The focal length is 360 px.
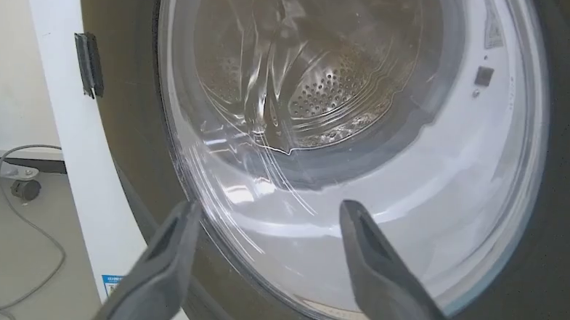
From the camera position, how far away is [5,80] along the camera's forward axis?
0.89 meters

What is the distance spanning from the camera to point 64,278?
0.69 meters

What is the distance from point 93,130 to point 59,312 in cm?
42.1

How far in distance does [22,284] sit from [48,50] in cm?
54.3

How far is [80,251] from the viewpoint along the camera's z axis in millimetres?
756

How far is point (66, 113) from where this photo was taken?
15.91 inches

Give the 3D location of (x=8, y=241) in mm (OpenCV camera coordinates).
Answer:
(-634, 186, 767)

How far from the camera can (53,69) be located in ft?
1.25

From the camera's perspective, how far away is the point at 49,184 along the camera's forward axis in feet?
3.20

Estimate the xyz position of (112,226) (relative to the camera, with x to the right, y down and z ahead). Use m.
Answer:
(-0.244, 0.094, 0.484)

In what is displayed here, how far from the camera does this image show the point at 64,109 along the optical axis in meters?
0.40

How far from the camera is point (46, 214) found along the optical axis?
0.86 meters

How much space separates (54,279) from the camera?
26.94 inches

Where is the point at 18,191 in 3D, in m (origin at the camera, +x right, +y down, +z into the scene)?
(-0.701, 0.083, 0.895)
